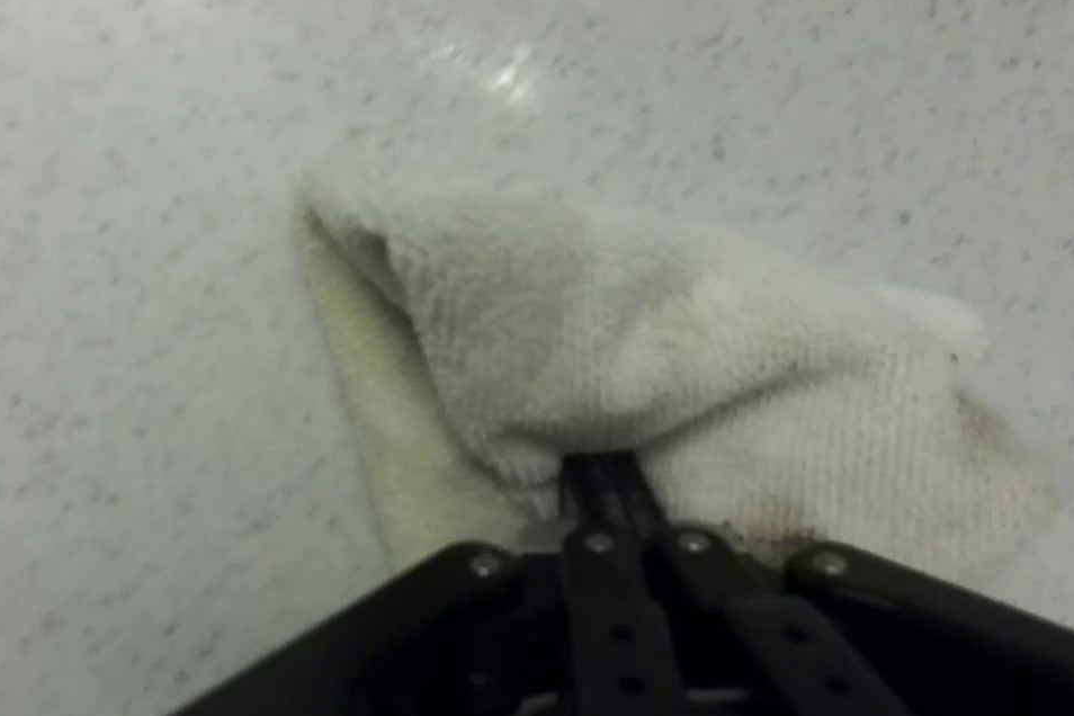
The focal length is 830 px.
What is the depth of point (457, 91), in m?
0.16
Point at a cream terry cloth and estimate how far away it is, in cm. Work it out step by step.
Location: (551, 329)
Endpoints: (337, 365), (960, 380)
Apparent size = sqrt((960 - 337)^2 + (380 - 365)^2) = 623 px
True size: about 11.5 cm
Depth = focal length * true size / apparent size = 830 * 11.5 / 623 = 15.3 cm
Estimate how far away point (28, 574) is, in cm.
15.5
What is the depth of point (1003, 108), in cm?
19.0
